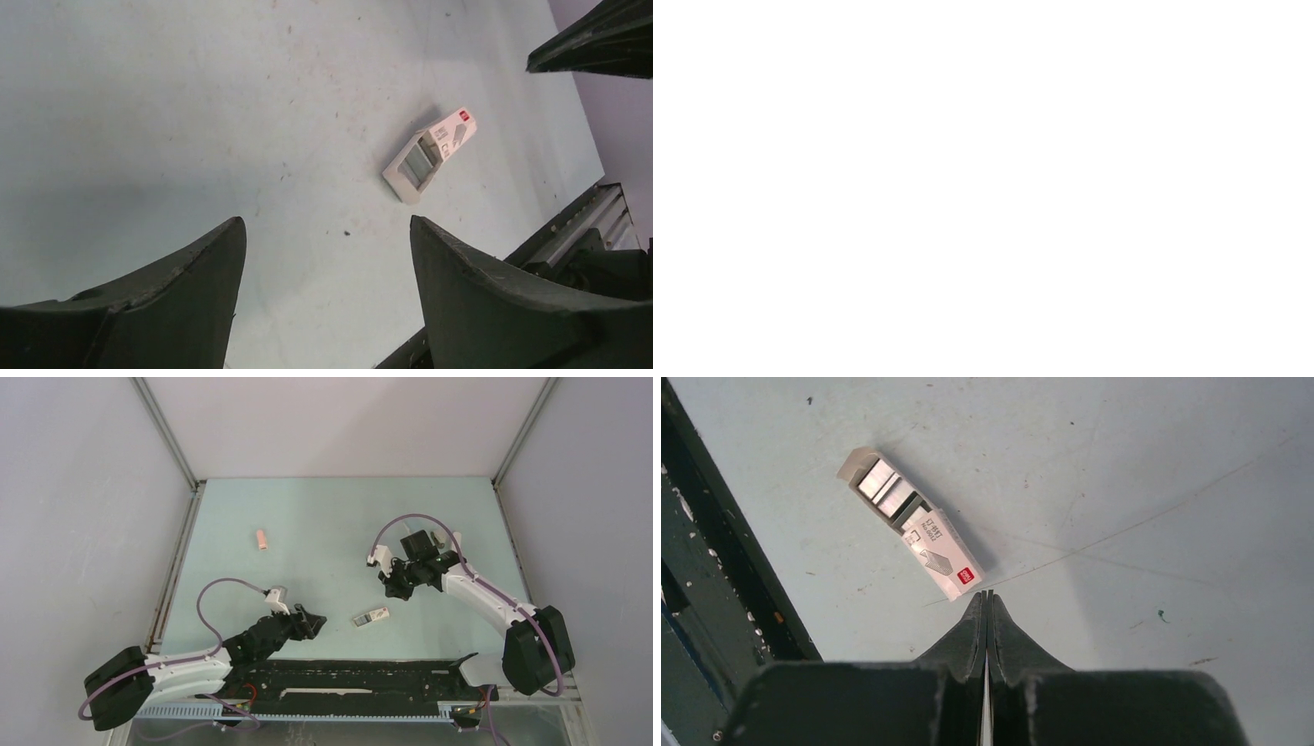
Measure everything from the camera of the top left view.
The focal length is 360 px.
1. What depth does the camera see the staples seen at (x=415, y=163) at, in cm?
27.2 cm.
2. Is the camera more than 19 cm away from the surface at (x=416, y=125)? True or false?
True.
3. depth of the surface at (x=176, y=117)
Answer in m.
0.177 m.
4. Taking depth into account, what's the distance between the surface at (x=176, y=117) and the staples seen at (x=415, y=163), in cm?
17.1 cm.
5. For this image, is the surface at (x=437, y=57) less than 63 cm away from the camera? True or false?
True.
